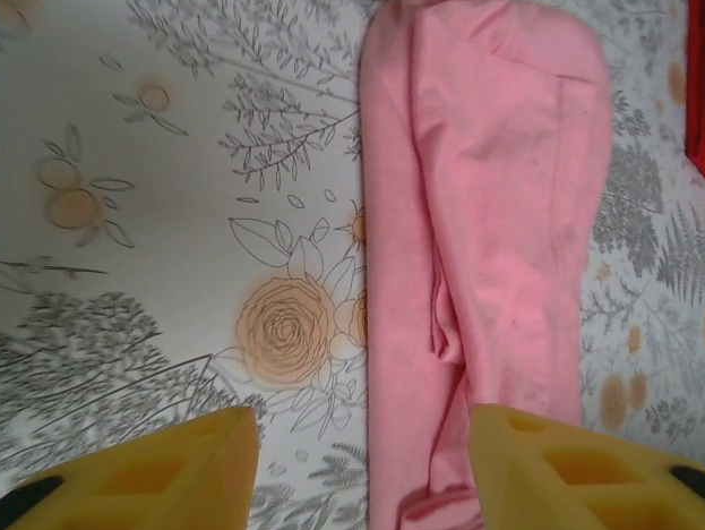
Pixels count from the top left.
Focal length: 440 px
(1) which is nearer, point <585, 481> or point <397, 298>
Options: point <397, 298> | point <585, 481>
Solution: point <585, 481>
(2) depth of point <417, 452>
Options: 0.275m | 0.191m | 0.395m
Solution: 0.191m
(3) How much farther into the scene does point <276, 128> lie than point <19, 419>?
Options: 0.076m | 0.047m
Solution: 0.047m
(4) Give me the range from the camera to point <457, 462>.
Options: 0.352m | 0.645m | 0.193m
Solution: 0.193m
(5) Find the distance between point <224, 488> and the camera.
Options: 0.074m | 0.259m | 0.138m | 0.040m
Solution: 0.074m
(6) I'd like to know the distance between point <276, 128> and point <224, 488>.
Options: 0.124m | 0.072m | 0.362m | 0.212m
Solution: 0.124m
